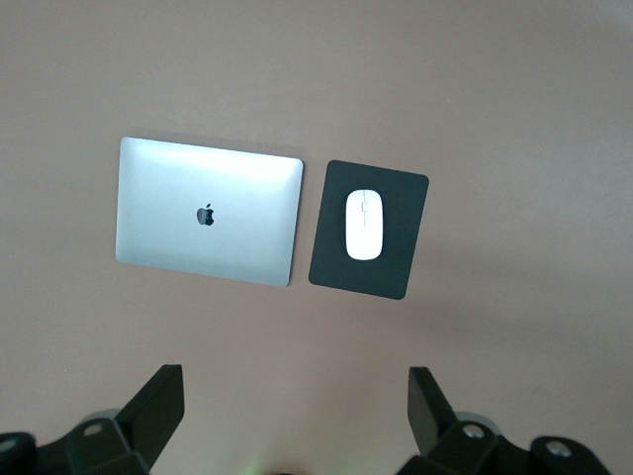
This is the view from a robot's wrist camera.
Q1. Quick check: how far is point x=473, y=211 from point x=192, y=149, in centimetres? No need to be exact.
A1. ~47 centimetres

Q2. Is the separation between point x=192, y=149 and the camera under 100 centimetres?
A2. Yes.

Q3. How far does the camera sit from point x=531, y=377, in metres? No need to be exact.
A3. Maybe 0.65 metres.

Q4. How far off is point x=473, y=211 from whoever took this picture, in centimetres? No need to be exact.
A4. That's 62 centimetres.

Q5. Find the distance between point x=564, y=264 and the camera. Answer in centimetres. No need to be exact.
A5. 62 centimetres or so.

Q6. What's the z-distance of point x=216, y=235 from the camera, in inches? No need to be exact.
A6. Close to 25 inches.

